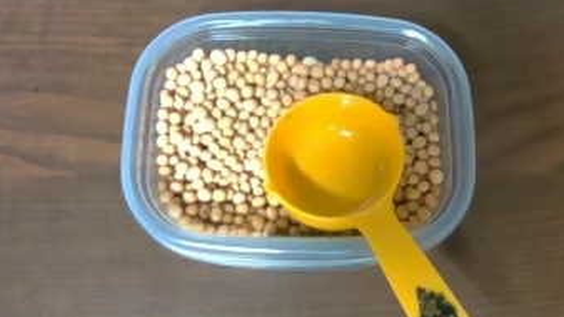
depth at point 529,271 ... 0.293m
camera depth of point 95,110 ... 0.336m
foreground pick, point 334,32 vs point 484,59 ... point 334,32
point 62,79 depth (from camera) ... 0.344m
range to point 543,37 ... 0.337m
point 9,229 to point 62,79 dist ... 0.092m
